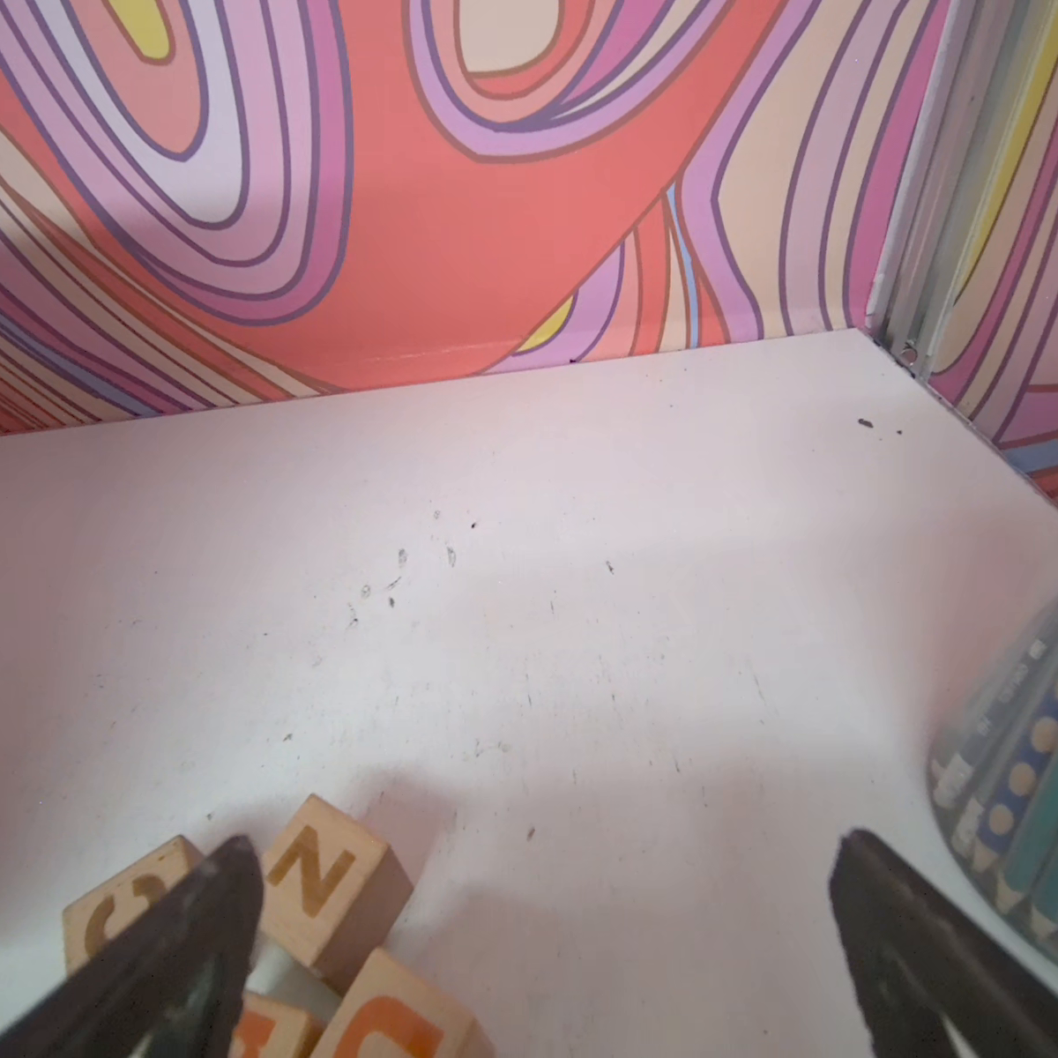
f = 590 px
In this photo, which edge of the light-wood letter block @ <120, 897> faces toward the small light-wood cube @ <338, 887>: left or right?
Answer: right
Sweeping a vertical line from the image's left edge toward its right, would it reach the small light-wood cube @ <338, 887> before the light-wood letter block @ <120, 897>?
Answer: no
